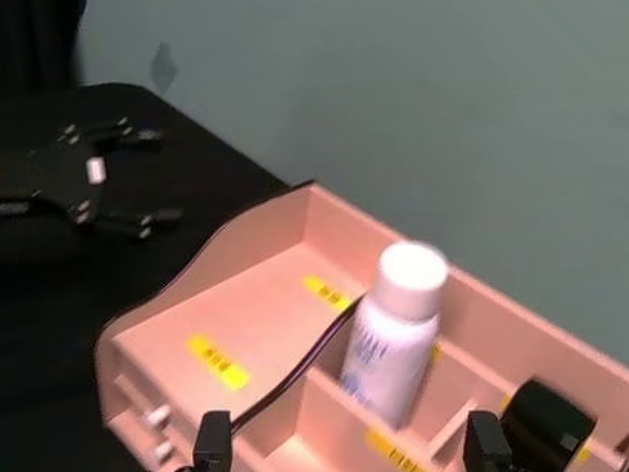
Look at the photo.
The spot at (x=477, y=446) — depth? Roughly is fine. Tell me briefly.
Somewhere near 151 mm.
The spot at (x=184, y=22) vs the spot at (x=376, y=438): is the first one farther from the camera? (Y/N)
Y
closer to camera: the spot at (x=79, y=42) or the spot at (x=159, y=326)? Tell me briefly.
That's the spot at (x=159, y=326).
